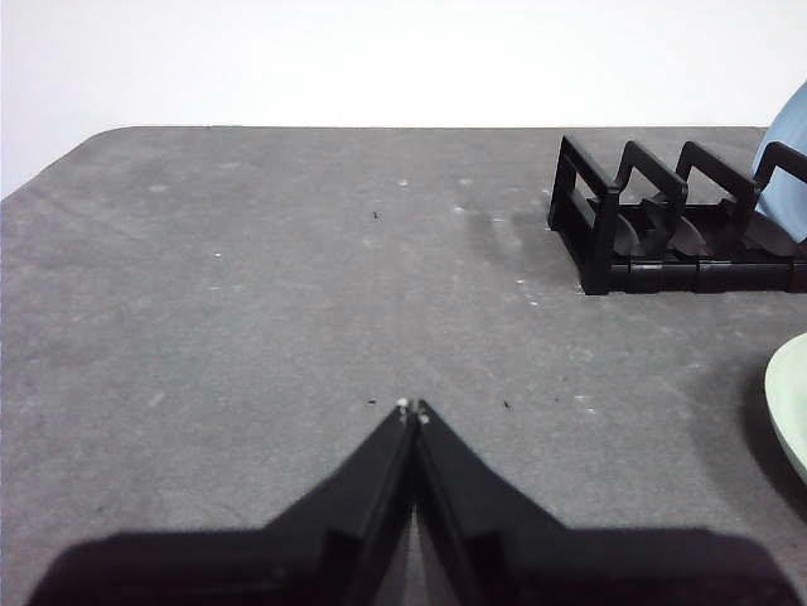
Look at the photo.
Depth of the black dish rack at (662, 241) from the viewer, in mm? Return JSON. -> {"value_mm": 403}
